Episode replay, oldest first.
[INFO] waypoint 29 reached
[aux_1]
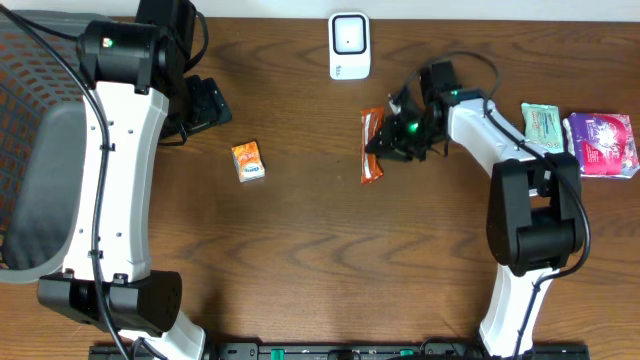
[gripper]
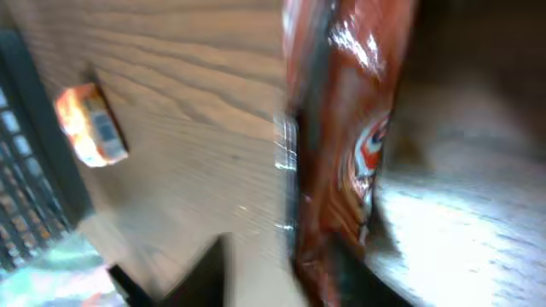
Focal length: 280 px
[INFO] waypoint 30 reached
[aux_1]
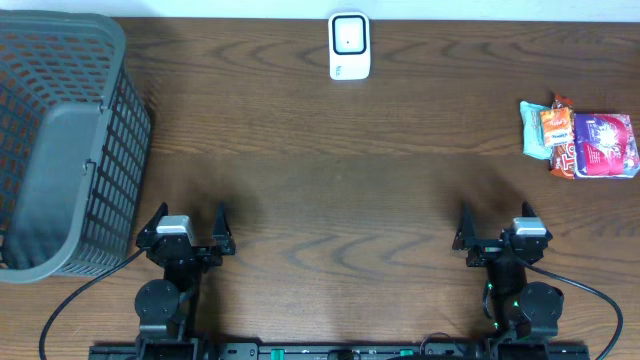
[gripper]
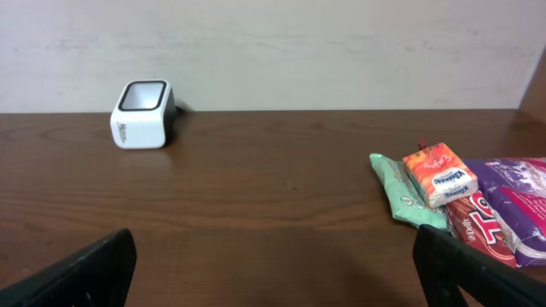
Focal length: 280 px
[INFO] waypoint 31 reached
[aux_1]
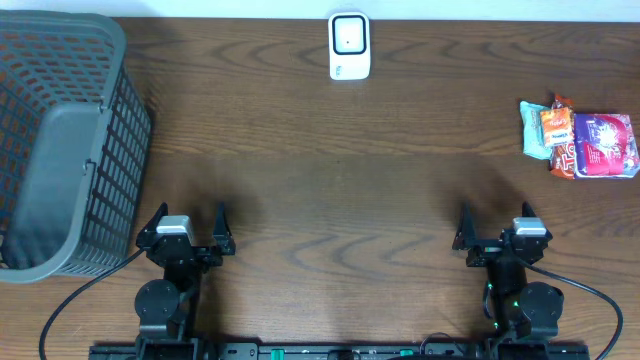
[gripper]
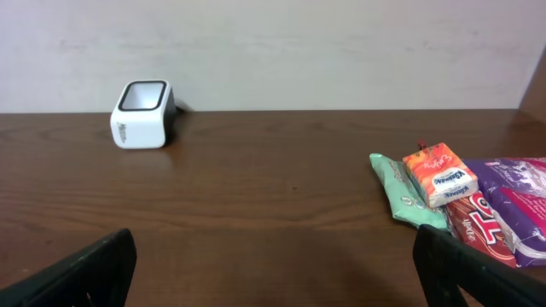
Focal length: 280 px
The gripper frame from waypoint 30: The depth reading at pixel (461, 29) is 548mm.
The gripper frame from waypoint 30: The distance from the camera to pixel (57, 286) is 63mm.
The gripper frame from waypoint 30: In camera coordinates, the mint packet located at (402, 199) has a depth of 320mm.
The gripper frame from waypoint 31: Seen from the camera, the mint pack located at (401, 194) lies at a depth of 325mm.
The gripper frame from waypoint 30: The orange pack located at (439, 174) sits 314mm from the camera.
